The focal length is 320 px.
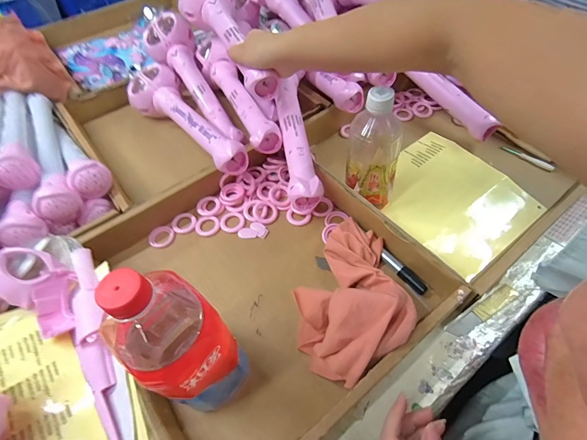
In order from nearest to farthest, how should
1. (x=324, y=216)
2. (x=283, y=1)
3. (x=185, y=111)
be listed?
(x=324, y=216), (x=185, y=111), (x=283, y=1)

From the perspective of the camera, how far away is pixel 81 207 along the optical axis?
0.46 m

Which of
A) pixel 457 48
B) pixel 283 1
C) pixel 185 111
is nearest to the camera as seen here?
pixel 457 48

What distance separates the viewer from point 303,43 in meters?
0.38

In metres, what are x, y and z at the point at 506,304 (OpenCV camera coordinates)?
(0.270, 0.108, 0.410)

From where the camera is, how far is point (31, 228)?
421 millimetres

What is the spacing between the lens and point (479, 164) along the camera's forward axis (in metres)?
0.53

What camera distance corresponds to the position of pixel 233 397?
1.196 feet

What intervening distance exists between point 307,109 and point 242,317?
37.8 centimetres

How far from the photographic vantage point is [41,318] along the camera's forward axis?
37.5cm

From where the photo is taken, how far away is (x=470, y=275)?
43.1 cm

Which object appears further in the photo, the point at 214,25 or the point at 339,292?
the point at 214,25

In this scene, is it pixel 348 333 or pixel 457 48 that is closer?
pixel 457 48

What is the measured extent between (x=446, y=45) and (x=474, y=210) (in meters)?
0.27

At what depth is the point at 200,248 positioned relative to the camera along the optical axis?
0.48 m

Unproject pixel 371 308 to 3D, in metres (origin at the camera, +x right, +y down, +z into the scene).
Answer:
(0.085, 0.096, 0.351)

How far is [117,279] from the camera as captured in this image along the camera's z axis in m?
0.21

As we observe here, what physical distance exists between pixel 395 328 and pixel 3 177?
0.53 m

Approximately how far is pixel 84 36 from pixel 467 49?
0.96 m

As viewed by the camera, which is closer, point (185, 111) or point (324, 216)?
point (324, 216)

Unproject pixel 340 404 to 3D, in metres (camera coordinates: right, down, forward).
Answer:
(0.046, 0.178, 0.310)

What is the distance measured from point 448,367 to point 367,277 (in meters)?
0.14

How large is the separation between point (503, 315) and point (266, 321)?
0.974 ft
